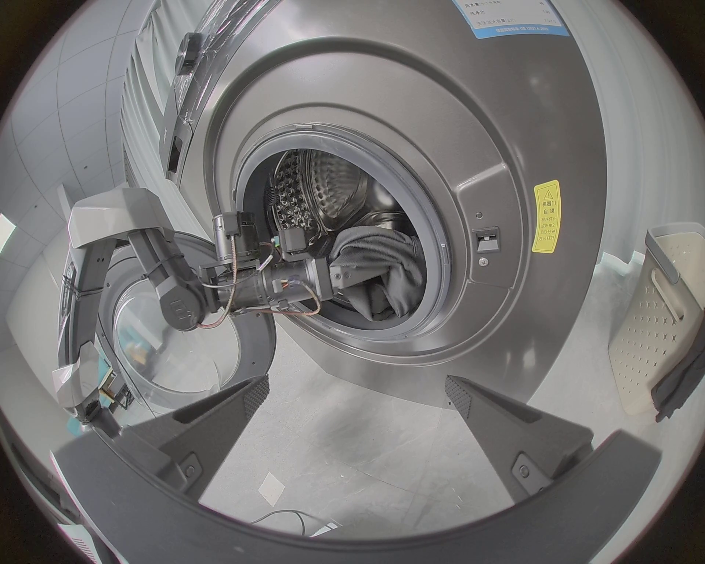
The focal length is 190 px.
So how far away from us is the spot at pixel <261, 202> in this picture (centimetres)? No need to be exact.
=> 28 cm.
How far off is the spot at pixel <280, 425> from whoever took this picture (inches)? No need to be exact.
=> 22 in.
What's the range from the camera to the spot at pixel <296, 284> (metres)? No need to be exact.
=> 0.21 m.
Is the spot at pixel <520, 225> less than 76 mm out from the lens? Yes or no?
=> No.
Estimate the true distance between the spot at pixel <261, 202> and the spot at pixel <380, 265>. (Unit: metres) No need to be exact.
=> 0.22 m.
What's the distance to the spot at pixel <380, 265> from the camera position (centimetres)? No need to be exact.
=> 23 cm.
